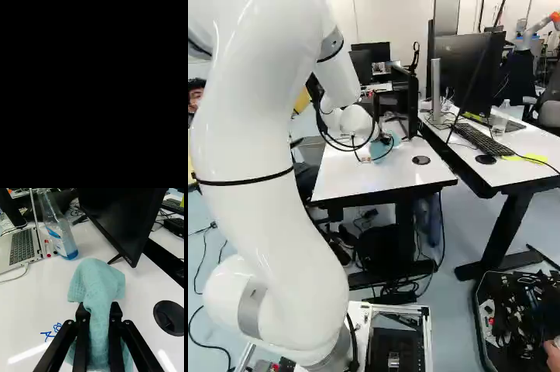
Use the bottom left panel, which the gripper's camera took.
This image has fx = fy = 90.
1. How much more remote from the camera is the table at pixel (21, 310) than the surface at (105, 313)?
Approx. 6.6 inches
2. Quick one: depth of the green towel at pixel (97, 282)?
Approx. 5.0 inches
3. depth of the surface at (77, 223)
Approx. 22.1 inches
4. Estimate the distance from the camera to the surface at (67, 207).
Approx. 25.2 inches
